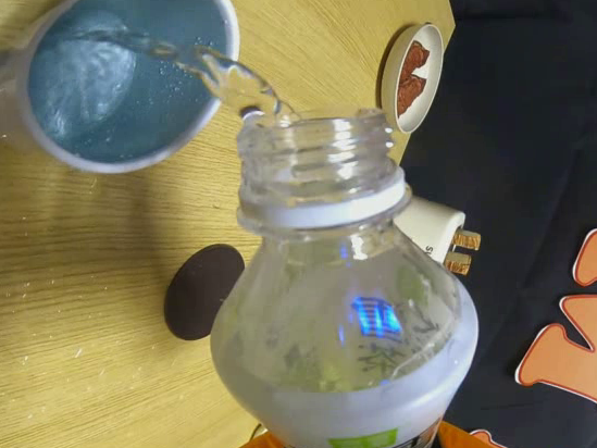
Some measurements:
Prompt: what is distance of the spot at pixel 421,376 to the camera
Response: 0.062 m

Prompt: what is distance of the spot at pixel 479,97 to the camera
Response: 0.624 m

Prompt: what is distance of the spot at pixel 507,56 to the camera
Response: 0.603 m

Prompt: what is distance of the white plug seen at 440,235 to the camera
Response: 0.420 m

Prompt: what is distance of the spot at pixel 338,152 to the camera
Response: 0.064 m

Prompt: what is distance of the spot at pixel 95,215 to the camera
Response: 0.230 m

